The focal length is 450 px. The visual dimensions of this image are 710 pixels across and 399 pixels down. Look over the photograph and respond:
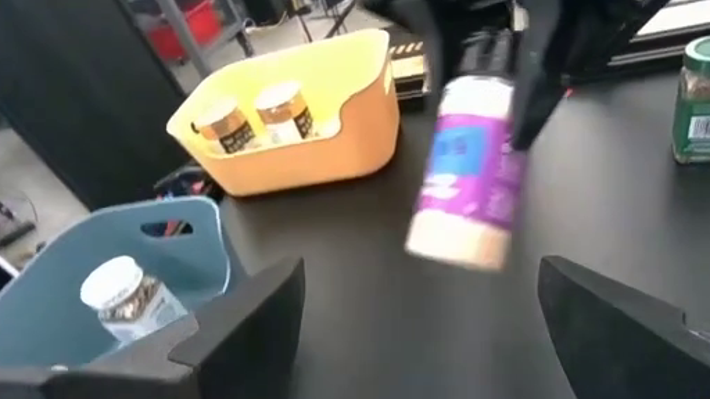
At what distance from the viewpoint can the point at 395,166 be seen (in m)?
0.550

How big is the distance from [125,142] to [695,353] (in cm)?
188.2

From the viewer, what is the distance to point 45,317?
0.412 metres

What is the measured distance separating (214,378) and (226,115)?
1.738ft

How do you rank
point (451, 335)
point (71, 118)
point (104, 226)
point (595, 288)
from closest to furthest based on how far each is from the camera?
point (595, 288) → point (451, 335) → point (104, 226) → point (71, 118)

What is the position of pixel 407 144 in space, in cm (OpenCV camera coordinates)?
(6.8, -7.1, 57.9)

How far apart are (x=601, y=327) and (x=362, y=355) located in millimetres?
312

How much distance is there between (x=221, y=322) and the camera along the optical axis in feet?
0.237

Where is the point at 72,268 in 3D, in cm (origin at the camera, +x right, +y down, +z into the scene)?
(-26.6, 6.5, 43.9)

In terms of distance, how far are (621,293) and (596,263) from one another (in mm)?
319

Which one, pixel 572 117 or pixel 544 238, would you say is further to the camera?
pixel 572 117

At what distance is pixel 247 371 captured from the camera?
0.074 metres

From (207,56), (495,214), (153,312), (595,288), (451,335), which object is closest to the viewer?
(595,288)

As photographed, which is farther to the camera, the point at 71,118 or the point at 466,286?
the point at 71,118

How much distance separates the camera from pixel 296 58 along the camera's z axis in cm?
63.6

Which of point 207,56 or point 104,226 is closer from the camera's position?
point 104,226

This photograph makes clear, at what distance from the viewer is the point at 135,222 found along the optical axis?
1.452 feet

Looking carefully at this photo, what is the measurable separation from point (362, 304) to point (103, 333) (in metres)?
0.261

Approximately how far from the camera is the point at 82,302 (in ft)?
1.455

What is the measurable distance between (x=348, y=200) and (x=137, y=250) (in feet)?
0.745

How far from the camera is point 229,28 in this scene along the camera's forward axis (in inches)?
133.98

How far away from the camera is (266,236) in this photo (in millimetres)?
530

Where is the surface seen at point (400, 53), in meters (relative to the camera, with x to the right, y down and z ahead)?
(0.080, -0.257, 0.781)
